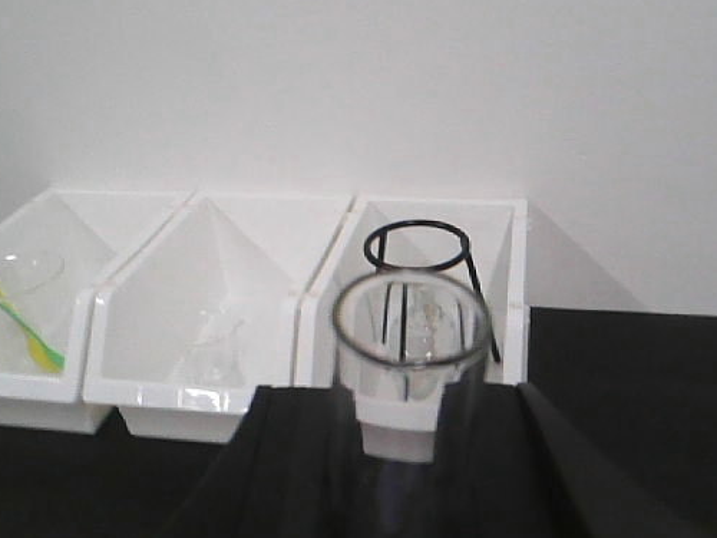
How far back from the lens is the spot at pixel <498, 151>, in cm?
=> Approximately 61.4 cm.
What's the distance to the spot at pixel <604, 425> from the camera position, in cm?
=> Roughly 53.8 cm.
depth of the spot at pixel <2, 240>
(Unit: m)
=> I'd say 0.650 m.
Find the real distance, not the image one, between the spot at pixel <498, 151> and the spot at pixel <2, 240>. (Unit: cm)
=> Roughly 44.5 cm in a straight line.
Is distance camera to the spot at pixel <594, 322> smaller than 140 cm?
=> Yes.
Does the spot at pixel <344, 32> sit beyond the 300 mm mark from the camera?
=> Yes.
